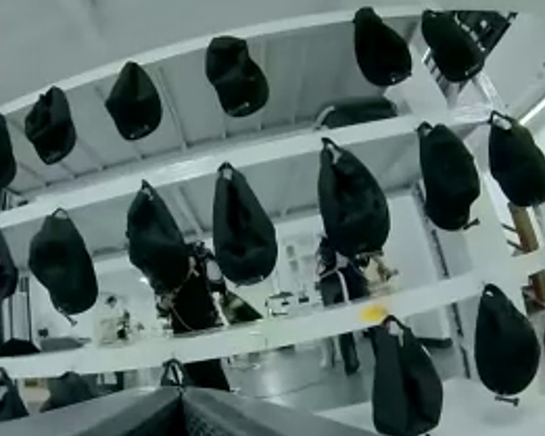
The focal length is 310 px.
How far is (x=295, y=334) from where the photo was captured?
25.93 inches

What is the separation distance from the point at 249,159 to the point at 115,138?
749 millimetres

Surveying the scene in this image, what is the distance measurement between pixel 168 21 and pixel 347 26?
4.381 feet

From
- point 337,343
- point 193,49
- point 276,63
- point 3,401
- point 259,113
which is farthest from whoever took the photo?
point 337,343

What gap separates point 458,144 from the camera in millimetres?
722

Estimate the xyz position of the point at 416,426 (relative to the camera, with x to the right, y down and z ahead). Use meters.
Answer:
(0.300, 0.390, 0.550)

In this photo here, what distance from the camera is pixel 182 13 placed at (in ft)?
5.731

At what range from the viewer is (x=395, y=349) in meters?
0.622

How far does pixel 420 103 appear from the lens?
1361 millimetres

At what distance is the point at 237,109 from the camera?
81.5 centimetres

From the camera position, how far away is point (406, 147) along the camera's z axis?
0.884 metres

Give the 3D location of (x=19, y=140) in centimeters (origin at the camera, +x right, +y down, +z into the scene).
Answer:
(-92.0, -31.2, 92.0)

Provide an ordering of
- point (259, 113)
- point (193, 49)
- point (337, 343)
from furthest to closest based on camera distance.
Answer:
point (337, 343)
point (259, 113)
point (193, 49)

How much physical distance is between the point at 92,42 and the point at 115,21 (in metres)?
0.234

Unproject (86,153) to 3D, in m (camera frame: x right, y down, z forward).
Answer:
(-0.801, -0.302, 1.217)

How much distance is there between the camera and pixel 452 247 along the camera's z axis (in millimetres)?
1300

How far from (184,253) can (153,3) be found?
174.1cm

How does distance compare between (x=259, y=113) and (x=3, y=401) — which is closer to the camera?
(x=3, y=401)

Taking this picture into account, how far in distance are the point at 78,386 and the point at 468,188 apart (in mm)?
972

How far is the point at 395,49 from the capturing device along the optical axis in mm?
857

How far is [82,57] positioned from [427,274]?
3618mm

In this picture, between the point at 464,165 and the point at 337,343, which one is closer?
the point at 464,165
